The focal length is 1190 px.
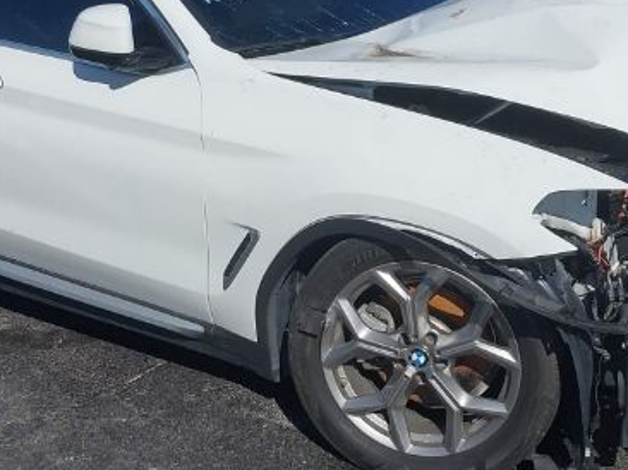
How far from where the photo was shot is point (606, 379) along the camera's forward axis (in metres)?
3.25

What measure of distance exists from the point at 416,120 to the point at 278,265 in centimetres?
63

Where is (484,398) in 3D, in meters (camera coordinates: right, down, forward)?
(0.49, 0.47, 3.45)

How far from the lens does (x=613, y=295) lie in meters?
3.33

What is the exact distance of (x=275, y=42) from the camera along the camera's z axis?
154 inches

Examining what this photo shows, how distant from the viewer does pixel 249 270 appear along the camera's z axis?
12.1ft

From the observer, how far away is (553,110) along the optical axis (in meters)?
3.26

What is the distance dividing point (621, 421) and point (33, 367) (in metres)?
2.25

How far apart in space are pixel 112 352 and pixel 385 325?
1.42m

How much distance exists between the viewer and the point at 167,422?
4037 millimetres

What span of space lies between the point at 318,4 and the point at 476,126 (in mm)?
1022

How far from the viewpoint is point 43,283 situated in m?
4.30

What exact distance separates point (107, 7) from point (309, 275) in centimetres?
105

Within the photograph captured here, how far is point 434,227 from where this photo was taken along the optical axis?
3260 millimetres

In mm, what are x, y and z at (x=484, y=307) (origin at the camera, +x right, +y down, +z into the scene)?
(473, 201, 3317)

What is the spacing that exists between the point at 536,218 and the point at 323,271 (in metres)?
0.68

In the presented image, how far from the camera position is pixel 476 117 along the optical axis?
3464 mm

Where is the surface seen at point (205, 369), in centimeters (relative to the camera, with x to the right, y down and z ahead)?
(-40, 50, 443)
